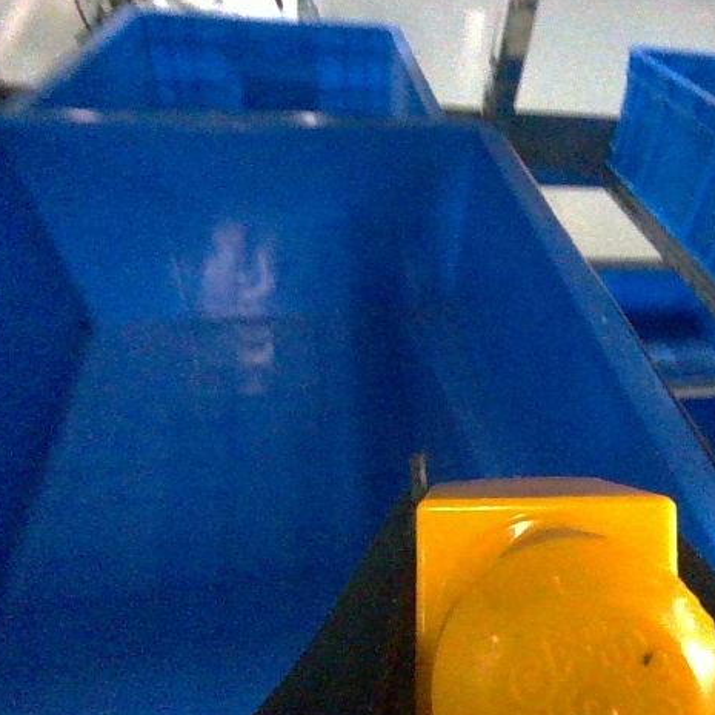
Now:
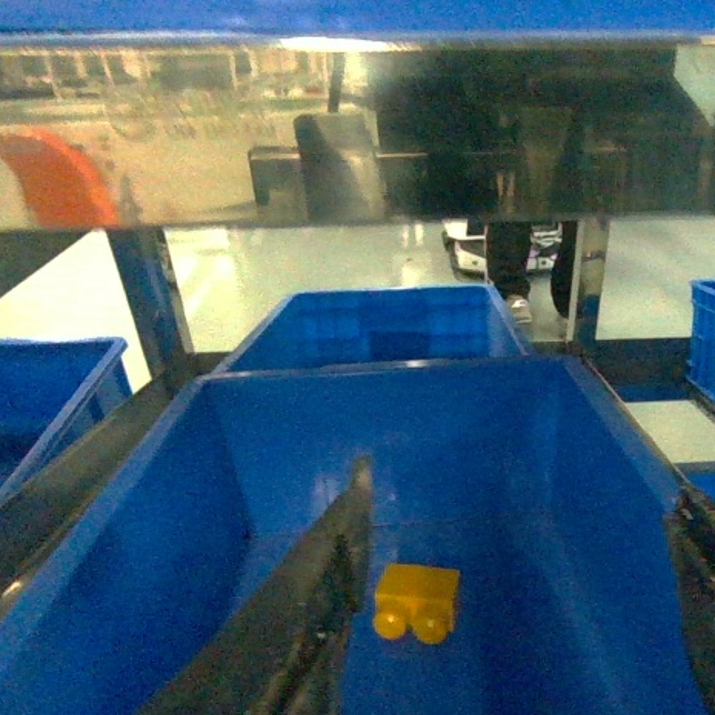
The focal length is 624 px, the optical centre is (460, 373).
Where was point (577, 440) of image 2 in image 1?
[488, 229]
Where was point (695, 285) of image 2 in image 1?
[635, 52]
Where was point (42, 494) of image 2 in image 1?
out of view
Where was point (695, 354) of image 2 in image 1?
[621, 137]
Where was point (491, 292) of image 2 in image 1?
[396, 38]
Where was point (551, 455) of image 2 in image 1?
[455, 244]
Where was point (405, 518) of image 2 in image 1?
[282, 309]
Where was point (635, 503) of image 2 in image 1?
[552, 312]
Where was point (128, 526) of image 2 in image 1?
out of view
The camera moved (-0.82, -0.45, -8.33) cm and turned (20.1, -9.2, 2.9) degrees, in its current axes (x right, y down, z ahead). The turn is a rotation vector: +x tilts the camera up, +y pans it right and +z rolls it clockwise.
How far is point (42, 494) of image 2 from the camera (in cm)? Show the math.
Match in image 1: out of view, so can't triangulate
Depth ≈ 65.9 cm
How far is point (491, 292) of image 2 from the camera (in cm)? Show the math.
Match in image 1: (396, 38)
Lens distortion: small
Without the rotation = (396, 38) rotated by (-20.1, 9.2, -2.9) degrees = (489, 286)
Parallax in y = 286 − 292 = -6 px, too small to triangulate
Depth ≈ 97.3 cm
